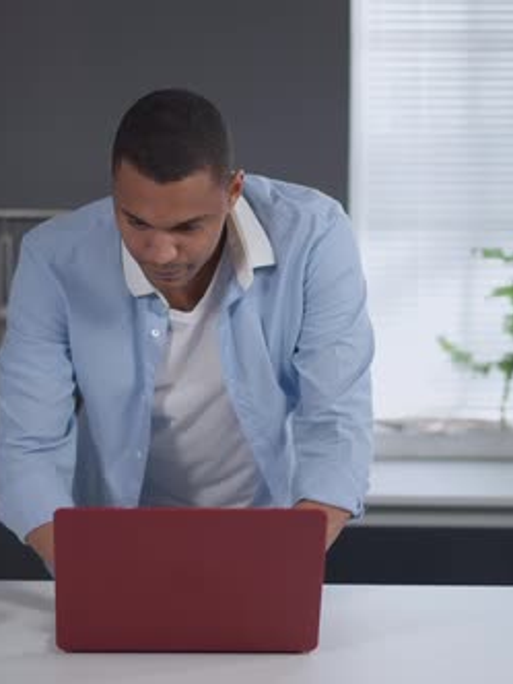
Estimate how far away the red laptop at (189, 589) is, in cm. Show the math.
Edges: (55, 580), (323, 580)
Physical size ≈ 30.9 cm
Size in the image = 323 − 55 = 268 px
Focal length ≈ 1580 px
Distance from the camera = focal length × physical size ÷ size in the image = 1580 × 30.9 ÷ 268 = 182.2 cm
